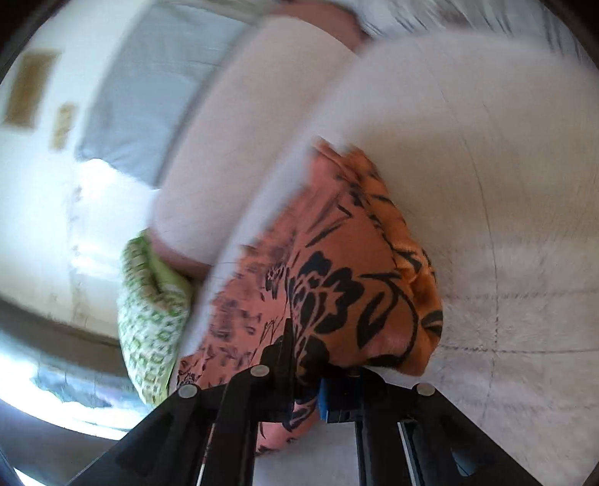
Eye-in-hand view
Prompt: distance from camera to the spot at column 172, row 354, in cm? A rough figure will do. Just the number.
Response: 51

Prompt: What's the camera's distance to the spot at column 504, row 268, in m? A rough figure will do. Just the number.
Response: 0.10

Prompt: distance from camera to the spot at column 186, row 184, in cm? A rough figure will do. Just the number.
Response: 50

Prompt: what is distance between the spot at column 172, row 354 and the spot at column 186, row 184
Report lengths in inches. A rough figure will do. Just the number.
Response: 17

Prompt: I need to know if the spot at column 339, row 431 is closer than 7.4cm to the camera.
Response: No

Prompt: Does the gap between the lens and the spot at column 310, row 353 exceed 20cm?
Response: No

